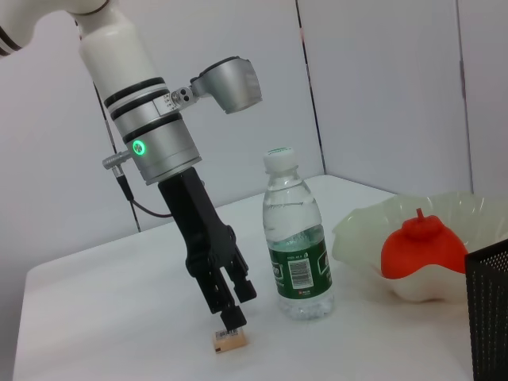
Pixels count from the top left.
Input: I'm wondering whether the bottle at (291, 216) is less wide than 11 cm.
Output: Yes
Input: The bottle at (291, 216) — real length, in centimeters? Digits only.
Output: 18.0
